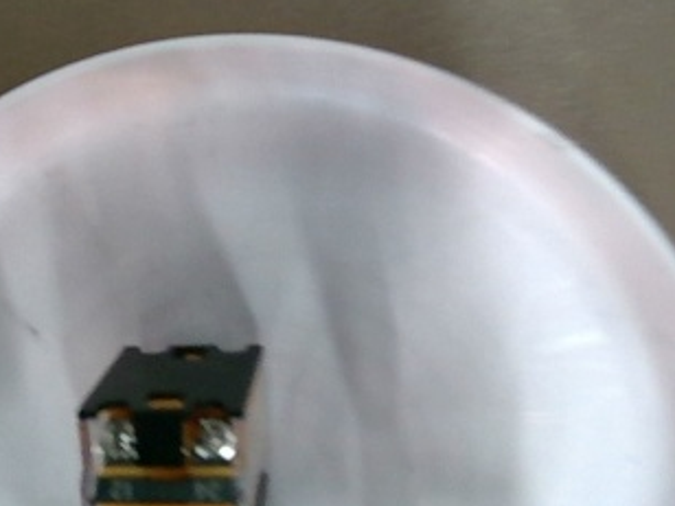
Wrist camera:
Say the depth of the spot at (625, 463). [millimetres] 170
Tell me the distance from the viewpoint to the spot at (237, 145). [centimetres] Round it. 16
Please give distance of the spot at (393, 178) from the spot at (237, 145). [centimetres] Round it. 3
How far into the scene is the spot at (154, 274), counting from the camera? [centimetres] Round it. 17
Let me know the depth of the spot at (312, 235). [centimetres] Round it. 16
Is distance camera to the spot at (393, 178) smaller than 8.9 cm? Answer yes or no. No.
